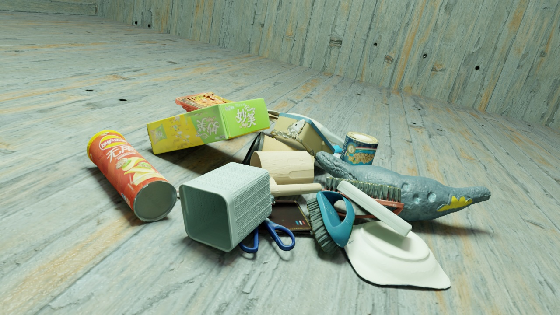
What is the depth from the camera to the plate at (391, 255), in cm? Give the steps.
Edge pixels: (344, 246), (450, 282)
Physical size across the line of sight ≈ 18.1 cm
Apparent size = √((450 - 344)² + (282 - 246)²) = 112 px
Focal length ≈ 400 px
Depth = focal length · physical size / apparent size = 400 · 18.1 / 112 = 64.6 cm
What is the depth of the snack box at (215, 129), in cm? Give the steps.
Edge pixels: (149, 138), (267, 112)
Physical size across the line of sight ≈ 25.6 cm
Apparent size = √((267 - 149)² + (138 - 112)²) = 121 px
Depth = focal length · physical size / apparent size = 400 · 25.6 / 121 = 84.6 cm
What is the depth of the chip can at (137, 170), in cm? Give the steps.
Edge pixels: (91, 137), (168, 214)
Physical size across the line of sight ≈ 18.0 cm
Apparent size = √((168 - 91)² + (214 - 137)²) = 109 px
Depth = focal length · physical size / apparent size = 400 · 18.0 / 109 = 66.1 cm
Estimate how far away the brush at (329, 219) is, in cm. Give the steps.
Edge pixels: (331, 191), (331, 253)
Physical size across the line of sight ≈ 10.2 cm
Apparent size = 253 - 191 = 62 px
Depth = focal length · physical size / apparent size = 400 · 10.2 / 62 = 65.8 cm
